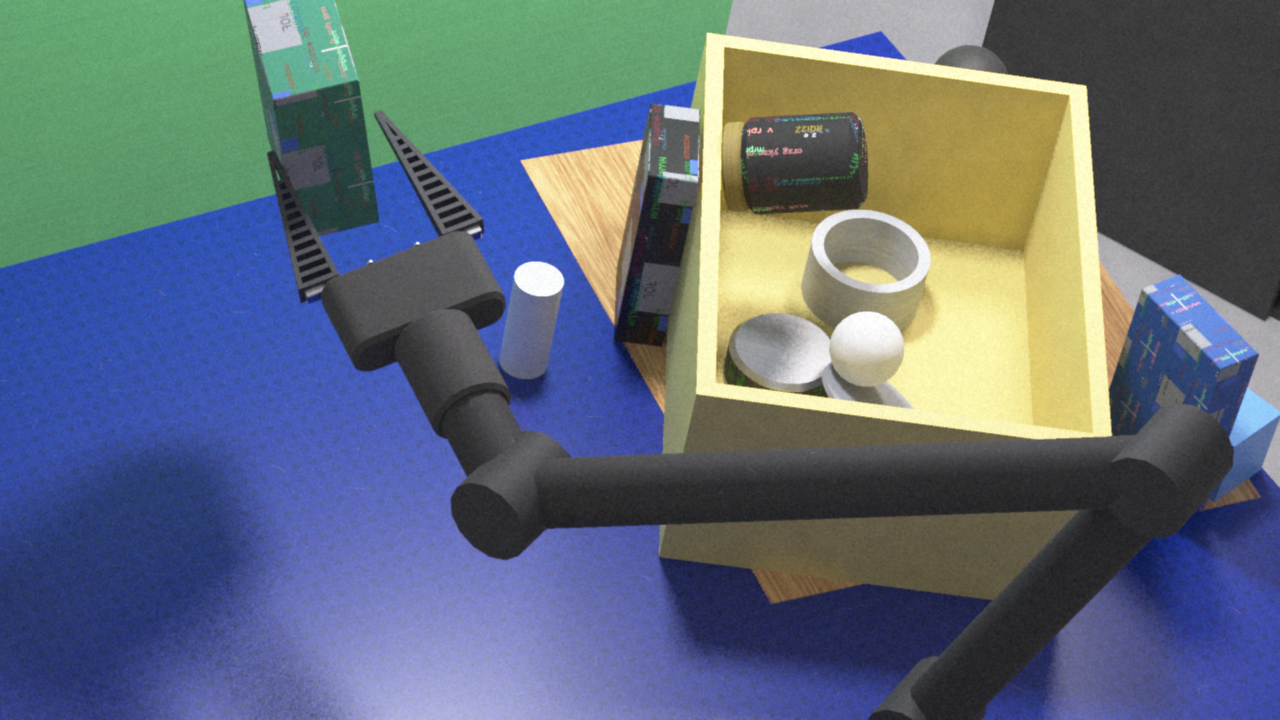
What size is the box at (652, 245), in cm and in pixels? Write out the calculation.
True size ≈ 19.1 cm
Edges: (633, 342), (681, 107)
Size in pixels = √((681 − 633)² + (342 − 107)²) = 240 px
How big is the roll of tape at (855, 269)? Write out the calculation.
True size ≈ 9.2 cm
Edges: (807, 258), (923, 286)
Size in pixels = √((923 − 807)² + (286 − 258)²) = 119 px
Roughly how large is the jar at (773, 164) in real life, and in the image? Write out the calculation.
True size ≈ 10.9 cm
Edges: (721, 167), (867, 160)
Size in pixels = √((867 − 721)² + (167 − 160)²) = 146 px
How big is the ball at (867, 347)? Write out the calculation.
True size ≈ 5.6 cm
Edges: (840, 375), (893, 323)
Size in pixels = √((893 − 840)² + (375 − 323)²) = 74 px
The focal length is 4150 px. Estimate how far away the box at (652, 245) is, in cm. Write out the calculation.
Depth = focal length × true size / size in pixels = 4150 × 19.1 / 240 = 330.3 cm
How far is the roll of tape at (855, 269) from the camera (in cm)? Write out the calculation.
Depth = focal length × true size / size in pixels = 4150 × 9.2 / 119 = 320.8 cm
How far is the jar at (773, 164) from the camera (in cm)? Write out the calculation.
Depth = focal length × true size / size in pixels = 4150 × 10.9 / 146 = 309.8 cm
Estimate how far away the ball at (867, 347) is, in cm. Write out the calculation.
Depth = focal length × true size / size in pixels = 4150 × 5.6 / 74 = 314.1 cm
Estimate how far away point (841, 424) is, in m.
2.947
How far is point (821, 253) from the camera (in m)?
3.235
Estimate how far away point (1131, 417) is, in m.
3.147
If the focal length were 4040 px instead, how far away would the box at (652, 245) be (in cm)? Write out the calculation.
Depth = focal length × true size / size in pixels = 4040 × 19.1 / 240 = 321.5 cm
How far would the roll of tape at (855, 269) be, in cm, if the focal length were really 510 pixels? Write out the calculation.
Depth = focal length × true size / size in pixels = 510 × 9.2 / 119 = 39.4 cm
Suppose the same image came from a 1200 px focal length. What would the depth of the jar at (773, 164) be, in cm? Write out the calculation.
Depth = focal length × true size / size in pixels = 1200 × 10.9 / 146 = 89.6 cm
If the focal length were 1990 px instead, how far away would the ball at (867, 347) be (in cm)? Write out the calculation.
Depth = focal length × true size / size in pixels = 1990 × 5.6 / 74 = 150.6 cm
